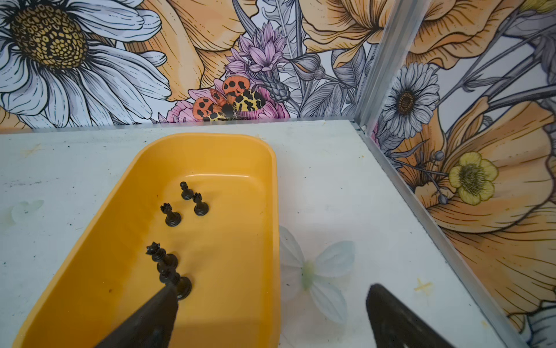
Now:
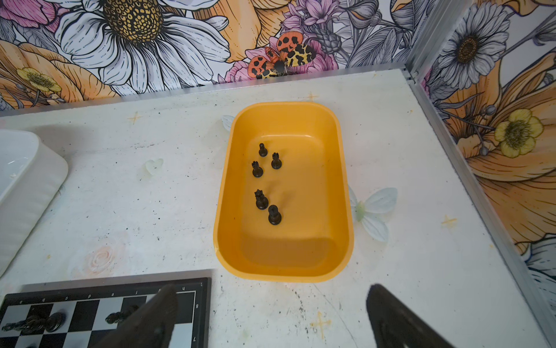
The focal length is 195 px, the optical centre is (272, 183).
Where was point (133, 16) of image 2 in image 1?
[49, 39]
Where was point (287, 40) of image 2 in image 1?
[234, 84]
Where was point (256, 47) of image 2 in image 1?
[200, 88]
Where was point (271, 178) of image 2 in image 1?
[190, 227]
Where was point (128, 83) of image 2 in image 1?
[42, 115]
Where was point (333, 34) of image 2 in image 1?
[280, 83]
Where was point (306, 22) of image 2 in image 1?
[251, 68]
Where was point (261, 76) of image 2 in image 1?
[209, 118]
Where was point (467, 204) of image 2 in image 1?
[440, 262]
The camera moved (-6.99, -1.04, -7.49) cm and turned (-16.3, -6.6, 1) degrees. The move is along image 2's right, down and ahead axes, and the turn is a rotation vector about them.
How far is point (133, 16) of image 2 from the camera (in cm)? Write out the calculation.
Same point in image 1: (49, 39)
Lens distortion: small, but non-square pixels can throw off triangulation
Depth by eye ≈ 34.6 cm
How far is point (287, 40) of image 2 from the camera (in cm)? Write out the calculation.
Same point in image 1: (234, 84)
Lens distortion: small, but non-square pixels can throw off triangulation
Depth by eye ≈ 40.0 cm
